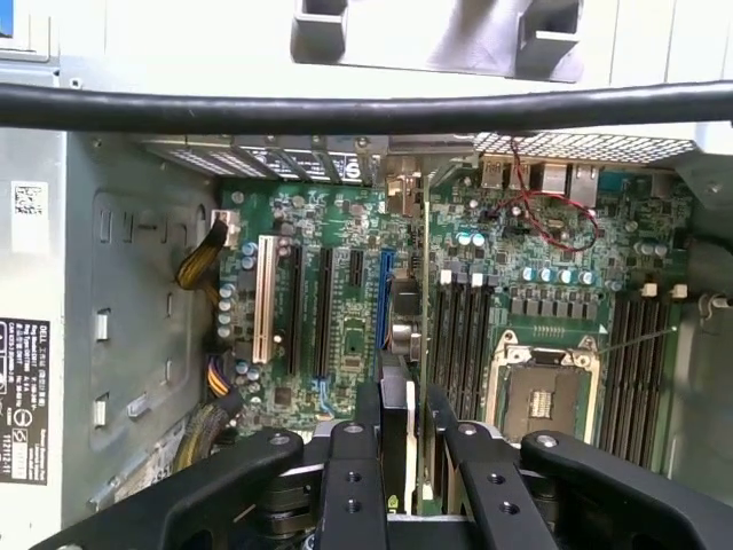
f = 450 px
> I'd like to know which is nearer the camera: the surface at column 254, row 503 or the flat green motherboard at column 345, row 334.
the surface at column 254, row 503
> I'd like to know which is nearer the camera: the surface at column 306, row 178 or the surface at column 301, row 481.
the surface at column 301, row 481
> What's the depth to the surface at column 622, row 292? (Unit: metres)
about 0.307 m
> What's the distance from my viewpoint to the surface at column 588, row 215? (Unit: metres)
about 0.302 m
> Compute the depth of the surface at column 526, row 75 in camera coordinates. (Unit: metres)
about 0.317 m
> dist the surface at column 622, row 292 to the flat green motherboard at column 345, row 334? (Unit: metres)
about 0.193 m
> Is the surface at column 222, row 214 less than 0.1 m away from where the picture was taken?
nope
